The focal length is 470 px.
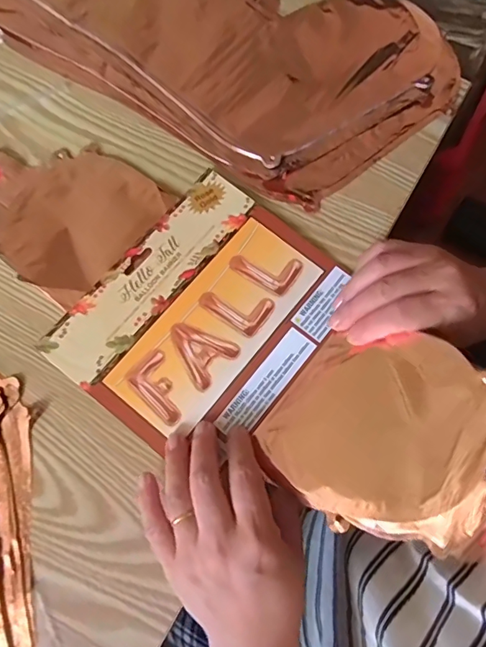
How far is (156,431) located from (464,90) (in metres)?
0.386

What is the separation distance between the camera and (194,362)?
0.348 meters

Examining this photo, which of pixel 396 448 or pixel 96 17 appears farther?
pixel 96 17

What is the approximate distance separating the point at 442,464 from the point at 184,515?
6.16 inches

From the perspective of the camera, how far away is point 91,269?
374 mm

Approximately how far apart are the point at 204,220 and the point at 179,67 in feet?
0.505

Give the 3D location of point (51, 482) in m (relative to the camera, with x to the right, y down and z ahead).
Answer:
(-0.131, 0.110, 0.338)

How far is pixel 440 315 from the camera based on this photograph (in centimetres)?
28.6

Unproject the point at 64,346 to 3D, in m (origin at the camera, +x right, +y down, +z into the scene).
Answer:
(-0.130, 0.017, 0.358)

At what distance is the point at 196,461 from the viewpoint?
0.975 feet

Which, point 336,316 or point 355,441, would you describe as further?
point 336,316

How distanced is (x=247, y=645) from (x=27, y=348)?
251 mm

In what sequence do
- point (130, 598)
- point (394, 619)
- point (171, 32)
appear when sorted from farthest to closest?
point (171, 32)
point (130, 598)
point (394, 619)

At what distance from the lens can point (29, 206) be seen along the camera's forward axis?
395mm

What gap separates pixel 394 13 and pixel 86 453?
0.458 metres

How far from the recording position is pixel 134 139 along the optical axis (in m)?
0.410

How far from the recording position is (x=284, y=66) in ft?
1.335

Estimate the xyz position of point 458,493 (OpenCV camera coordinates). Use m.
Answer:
(0.117, 0.092, 0.243)

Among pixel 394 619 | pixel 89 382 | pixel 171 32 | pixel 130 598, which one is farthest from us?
pixel 171 32

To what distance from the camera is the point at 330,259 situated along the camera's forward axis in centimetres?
36.1

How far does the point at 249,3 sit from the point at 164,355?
339 mm

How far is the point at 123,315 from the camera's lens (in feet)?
1.182

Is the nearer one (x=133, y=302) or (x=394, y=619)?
(x=394, y=619)
